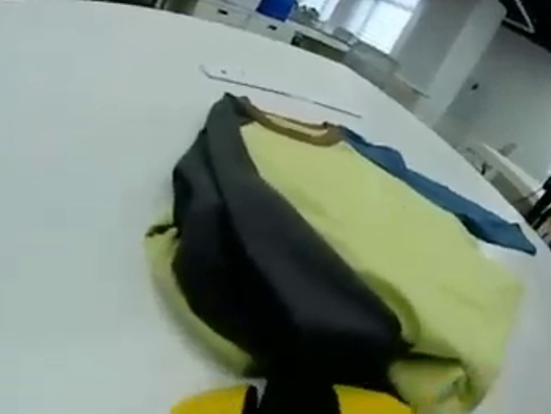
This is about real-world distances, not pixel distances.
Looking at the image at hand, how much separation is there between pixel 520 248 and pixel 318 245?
0.49 metres

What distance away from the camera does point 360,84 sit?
3.118ft

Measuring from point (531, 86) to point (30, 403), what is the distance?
5.75 meters

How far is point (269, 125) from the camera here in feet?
1.10

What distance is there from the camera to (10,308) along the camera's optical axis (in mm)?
103

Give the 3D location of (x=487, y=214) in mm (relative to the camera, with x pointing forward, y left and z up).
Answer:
(482, -355, -2)

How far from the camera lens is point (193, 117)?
303 mm

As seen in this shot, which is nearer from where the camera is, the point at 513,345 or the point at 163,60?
the point at 513,345

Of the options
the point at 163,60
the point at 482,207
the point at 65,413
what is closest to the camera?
the point at 65,413

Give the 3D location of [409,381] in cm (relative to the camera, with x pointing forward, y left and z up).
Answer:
(14.1, -6.8, -8.6)

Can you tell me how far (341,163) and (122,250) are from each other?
0.25 metres

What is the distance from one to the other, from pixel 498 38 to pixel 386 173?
5798 mm

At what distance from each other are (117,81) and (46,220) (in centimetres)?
22.3

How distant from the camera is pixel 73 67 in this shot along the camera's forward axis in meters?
0.31

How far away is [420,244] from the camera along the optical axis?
0.891 feet

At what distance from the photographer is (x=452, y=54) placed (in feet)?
12.26

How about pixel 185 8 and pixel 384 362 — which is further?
pixel 185 8

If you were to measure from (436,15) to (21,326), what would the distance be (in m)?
5.24

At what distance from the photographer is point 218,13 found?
6.782 ft

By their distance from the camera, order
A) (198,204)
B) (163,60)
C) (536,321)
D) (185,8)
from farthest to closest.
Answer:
(185,8), (163,60), (536,321), (198,204)

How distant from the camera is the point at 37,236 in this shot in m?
0.14

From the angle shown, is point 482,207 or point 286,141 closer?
point 286,141

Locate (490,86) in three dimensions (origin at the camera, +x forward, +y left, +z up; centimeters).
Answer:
(425.7, -334.7, 203.7)
